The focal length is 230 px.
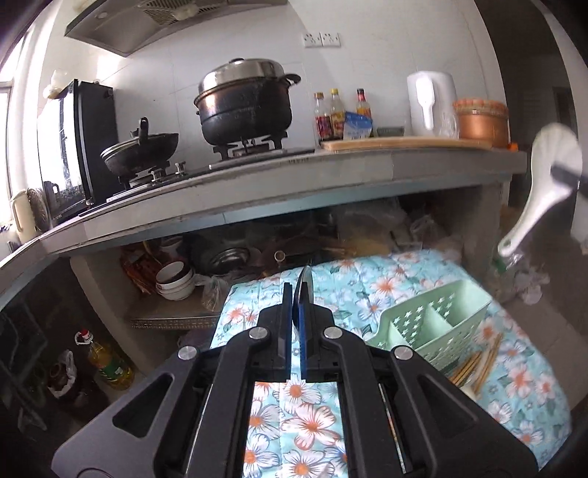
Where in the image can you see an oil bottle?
[110,364]

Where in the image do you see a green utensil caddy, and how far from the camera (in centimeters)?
(437, 323), 22.2 centimeters

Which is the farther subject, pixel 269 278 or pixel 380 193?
pixel 269 278

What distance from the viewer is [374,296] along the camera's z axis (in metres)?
0.417

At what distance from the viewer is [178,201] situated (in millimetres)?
428

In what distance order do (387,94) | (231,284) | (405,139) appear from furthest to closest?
(387,94), (231,284), (405,139)

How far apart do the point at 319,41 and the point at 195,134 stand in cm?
72.1

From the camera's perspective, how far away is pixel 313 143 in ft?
3.075

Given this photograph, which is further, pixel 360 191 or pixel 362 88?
pixel 362 88

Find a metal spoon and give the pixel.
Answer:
(307, 275)

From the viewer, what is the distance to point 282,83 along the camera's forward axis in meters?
0.517

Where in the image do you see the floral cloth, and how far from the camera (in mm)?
[312,415], 228 mm

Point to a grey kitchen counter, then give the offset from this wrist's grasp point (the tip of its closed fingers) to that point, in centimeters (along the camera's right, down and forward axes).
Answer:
[257,183], offset (-7.3, -13.2, 29.8)

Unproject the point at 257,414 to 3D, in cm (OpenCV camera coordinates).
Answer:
(-5.1, 24.4, 23.0)

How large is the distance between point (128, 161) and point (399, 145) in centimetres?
76.8

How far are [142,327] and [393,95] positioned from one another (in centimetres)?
148.6

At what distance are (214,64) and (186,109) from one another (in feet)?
0.809

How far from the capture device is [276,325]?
0.086m

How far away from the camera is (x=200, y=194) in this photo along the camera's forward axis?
42.7cm

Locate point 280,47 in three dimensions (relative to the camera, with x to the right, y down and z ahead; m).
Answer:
(-0.066, -0.840, 0.759)

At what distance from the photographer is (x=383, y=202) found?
628 millimetres

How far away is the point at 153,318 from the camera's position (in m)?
0.656
